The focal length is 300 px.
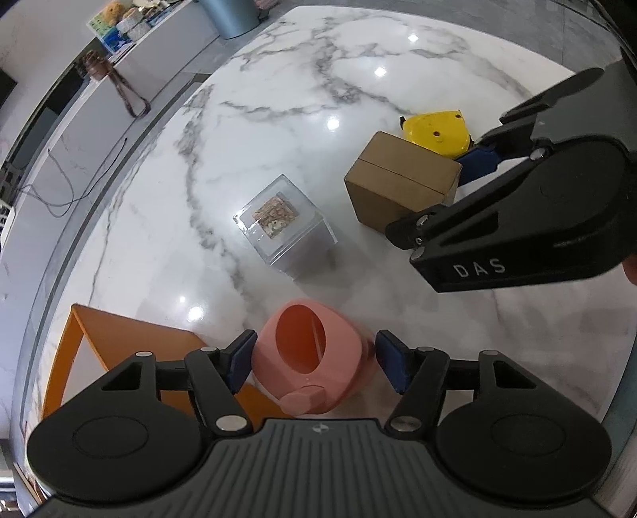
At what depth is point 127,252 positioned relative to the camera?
0.945 ft

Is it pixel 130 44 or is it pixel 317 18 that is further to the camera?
pixel 130 44

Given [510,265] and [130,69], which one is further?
[130,69]

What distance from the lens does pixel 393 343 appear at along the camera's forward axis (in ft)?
0.382

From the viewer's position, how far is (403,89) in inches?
9.84

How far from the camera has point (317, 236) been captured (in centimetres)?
19.3

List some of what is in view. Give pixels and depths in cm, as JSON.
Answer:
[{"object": "pink cup", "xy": [308, 364], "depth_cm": 13.3}]

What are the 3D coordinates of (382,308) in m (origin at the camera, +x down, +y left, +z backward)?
(0.028, -0.042, -0.197)

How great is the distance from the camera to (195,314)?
23.7 cm

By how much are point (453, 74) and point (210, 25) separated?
160.5 centimetres

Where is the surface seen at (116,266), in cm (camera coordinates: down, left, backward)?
(0.0, 23.6, -28.8)

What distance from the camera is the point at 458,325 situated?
0.588 ft

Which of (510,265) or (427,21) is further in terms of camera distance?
(427,21)

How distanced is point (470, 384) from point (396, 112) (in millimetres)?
241

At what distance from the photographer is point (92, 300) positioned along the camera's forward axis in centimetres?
28.9

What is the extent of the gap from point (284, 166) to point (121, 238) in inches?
8.63

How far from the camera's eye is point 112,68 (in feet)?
2.960

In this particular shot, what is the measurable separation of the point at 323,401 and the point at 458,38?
1.325ft
